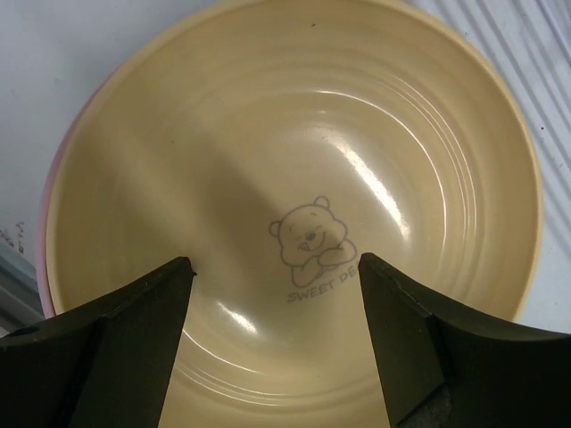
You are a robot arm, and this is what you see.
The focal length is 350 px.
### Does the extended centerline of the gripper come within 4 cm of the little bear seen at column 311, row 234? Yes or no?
Yes

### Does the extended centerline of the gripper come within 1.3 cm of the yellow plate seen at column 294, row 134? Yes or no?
No

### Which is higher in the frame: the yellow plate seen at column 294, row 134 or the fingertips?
The yellow plate seen at column 294, row 134

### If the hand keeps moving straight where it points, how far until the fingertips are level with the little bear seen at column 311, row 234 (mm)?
23 mm

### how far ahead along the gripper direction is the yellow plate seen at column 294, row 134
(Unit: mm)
49 mm

